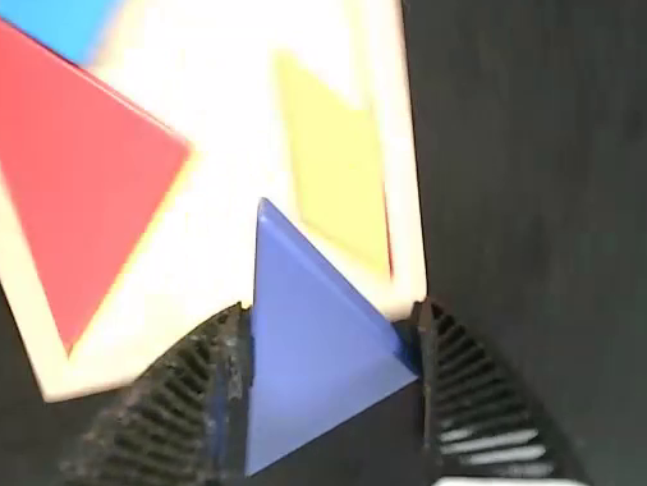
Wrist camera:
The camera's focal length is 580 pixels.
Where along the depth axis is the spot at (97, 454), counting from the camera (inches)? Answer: Roughly 3.4 inches.
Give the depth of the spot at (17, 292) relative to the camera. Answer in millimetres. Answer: Roughly 164 millimetres.
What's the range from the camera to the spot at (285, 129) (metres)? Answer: Roughly 0.168 metres.
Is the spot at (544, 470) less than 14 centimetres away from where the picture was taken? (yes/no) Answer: Yes.
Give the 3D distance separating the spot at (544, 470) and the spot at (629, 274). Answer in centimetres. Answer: Roughly 16.3 centimetres.
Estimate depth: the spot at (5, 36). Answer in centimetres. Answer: Roughly 14.2 centimetres.
